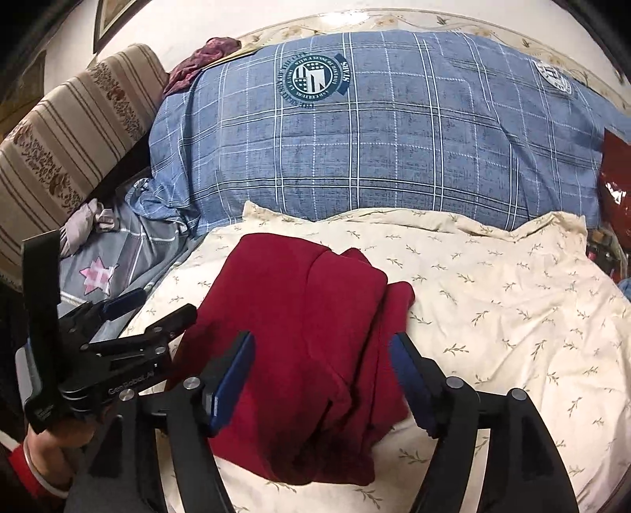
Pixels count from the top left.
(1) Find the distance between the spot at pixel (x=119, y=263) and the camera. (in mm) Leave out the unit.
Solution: 372
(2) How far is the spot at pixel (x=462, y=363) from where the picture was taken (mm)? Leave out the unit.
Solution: 185
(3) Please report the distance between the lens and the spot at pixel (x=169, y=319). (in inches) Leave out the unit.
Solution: 5.9
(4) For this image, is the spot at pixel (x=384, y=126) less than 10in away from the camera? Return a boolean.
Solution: false
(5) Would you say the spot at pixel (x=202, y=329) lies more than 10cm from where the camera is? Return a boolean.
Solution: true
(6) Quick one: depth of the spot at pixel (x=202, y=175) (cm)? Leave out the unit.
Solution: 49.3
